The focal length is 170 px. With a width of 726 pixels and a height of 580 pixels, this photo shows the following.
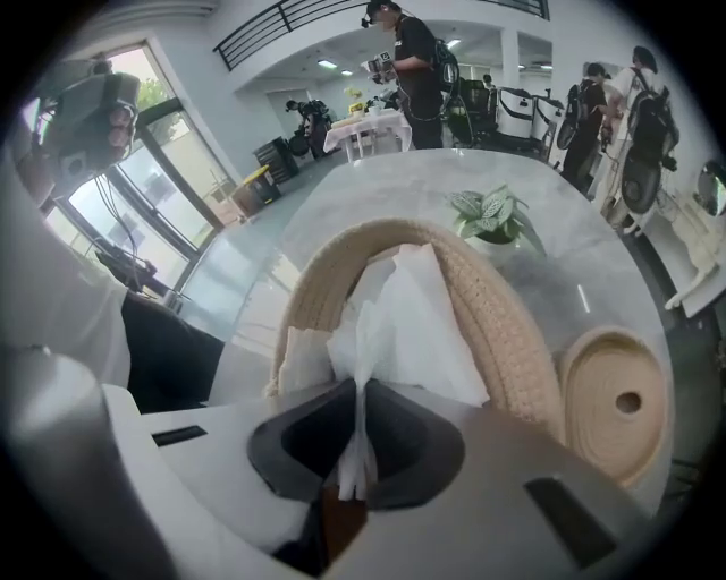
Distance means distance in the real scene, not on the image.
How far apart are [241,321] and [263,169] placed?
289.6 cm

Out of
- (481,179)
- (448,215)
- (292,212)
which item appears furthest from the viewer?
(292,212)

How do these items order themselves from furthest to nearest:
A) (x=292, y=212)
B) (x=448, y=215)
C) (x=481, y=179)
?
(x=292, y=212)
(x=481, y=179)
(x=448, y=215)

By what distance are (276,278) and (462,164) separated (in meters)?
0.453

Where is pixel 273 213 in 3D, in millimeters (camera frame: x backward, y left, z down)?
(-2228, 1325, -1189)

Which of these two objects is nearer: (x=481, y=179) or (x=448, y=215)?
(x=448, y=215)

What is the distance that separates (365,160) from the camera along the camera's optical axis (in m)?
0.406

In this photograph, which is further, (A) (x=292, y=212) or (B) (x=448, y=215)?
(A) (x=292, y=212)

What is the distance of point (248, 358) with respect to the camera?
18.0 centimetres

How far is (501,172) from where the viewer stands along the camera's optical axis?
269mm

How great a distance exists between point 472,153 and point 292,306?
537mm

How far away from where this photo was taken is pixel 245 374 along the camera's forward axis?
0.169 meters

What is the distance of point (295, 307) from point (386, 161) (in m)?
0.448

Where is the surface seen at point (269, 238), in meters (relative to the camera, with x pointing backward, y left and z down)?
(-1.882, 1.148, -0.676)

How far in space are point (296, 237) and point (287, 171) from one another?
11.714 ft

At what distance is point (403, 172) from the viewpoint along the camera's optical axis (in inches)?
12.88

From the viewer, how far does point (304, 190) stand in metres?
2.395

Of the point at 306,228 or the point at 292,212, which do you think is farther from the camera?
the point at 292,212

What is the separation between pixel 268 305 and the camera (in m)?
0.218

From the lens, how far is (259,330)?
200mm

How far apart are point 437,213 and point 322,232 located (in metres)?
0.186

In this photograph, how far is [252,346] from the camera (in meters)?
0.189

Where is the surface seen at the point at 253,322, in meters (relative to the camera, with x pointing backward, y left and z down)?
(-0.209, 0.150, 0.039)
